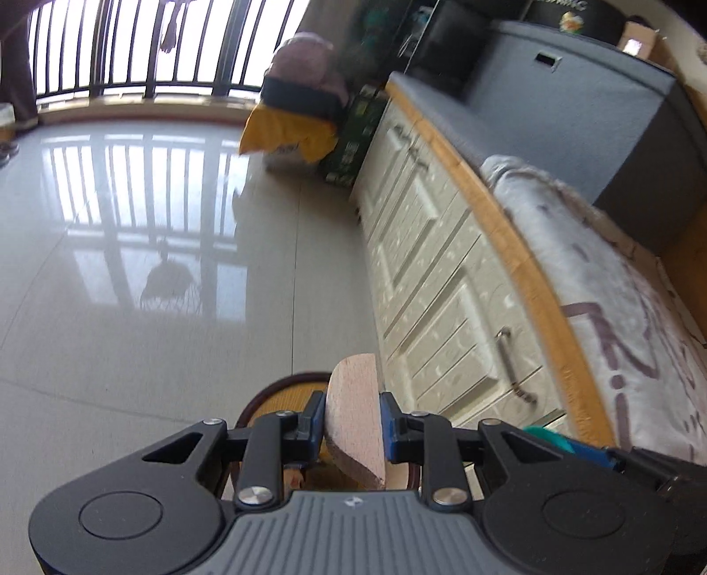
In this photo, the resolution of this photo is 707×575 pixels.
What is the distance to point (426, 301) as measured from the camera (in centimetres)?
61.4

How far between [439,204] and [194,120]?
1.587 m

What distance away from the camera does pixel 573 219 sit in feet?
1.266

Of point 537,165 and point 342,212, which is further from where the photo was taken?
point 342,212

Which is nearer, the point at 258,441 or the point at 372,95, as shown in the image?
the point at 258,441

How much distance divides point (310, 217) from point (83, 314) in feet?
2.670

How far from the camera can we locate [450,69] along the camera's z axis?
856mm

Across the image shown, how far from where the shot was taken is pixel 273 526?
52mm

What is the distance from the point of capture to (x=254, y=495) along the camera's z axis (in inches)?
2.42

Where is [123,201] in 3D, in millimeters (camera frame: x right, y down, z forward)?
(-811, -430, 901)

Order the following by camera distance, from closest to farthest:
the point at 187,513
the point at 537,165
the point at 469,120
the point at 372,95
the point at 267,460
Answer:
the point at 187,513, the point at 267,460, the point at 537,165, the point at 469,120, the point at 372,95

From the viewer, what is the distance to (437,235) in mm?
599

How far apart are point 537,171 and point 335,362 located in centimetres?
61.1

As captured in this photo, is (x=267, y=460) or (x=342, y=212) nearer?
(x=267, y=460)

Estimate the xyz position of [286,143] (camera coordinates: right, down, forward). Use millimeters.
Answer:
(-244, -663, 1080)

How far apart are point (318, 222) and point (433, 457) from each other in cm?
113.0

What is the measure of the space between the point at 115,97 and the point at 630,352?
2.347 metres

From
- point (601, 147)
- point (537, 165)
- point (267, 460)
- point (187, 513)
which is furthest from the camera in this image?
point (537, 165)

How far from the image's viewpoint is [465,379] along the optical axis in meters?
0.469

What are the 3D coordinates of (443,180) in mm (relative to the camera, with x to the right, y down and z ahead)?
(178, -279, 587)

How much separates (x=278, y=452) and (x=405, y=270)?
678 mm

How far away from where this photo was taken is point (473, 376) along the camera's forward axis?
0.451m

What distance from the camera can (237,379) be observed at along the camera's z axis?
0.694 meters
